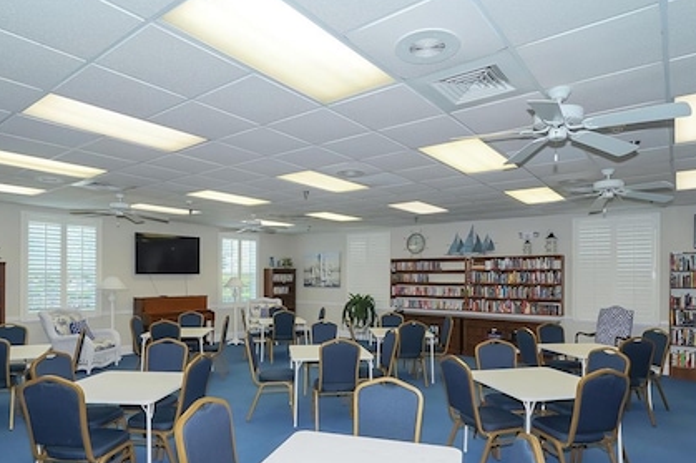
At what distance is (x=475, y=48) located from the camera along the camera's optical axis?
8.95 ft

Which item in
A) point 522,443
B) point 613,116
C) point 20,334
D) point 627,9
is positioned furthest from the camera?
point 20,334

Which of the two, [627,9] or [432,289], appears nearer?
[627,9]

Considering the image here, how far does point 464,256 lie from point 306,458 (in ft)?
27.9

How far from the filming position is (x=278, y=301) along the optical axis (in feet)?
38.2

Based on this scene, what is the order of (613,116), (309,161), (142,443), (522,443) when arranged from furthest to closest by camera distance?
(309,161) → (142,443) → (613,116) → (522,443)

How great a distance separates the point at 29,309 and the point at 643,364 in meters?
9.13

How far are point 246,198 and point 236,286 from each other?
463cm

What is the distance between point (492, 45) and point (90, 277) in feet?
28.9

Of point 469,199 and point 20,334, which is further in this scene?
point 469,199

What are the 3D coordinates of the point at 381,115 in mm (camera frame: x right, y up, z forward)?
(253, 869, 3787)

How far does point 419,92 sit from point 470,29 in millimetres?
841

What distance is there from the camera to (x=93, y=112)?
3971 mm

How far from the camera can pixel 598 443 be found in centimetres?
328

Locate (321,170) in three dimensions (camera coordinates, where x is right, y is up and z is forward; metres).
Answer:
(-0.30, 0.67, 5.55)

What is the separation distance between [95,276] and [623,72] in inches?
361

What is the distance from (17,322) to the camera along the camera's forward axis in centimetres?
800

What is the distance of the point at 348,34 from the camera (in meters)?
2.60

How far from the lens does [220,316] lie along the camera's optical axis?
11.4 m

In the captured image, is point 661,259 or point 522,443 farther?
point 661,259

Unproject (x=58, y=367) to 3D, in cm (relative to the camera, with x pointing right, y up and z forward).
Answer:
(-236, -112, 389)

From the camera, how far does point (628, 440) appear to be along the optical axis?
4.56 meters

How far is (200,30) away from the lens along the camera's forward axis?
2.66m
